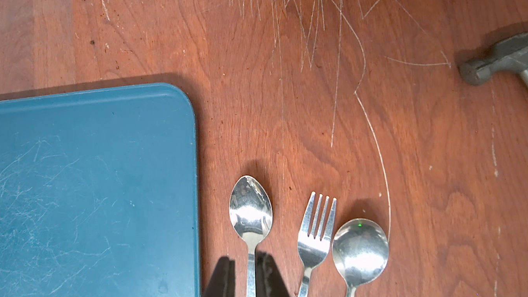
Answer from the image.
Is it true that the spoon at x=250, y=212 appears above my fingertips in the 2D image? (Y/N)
Y.
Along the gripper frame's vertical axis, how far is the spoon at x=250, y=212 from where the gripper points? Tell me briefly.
Move the gripper 6.0 cm down.
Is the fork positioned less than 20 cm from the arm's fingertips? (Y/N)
Y
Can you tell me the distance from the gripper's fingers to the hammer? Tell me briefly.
Close to 19.9 cm.
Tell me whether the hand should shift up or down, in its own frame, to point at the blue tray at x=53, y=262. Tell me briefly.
It's down.
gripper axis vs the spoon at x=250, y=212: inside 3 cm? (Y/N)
N
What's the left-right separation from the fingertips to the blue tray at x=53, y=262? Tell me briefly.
19.5 cm to the left.
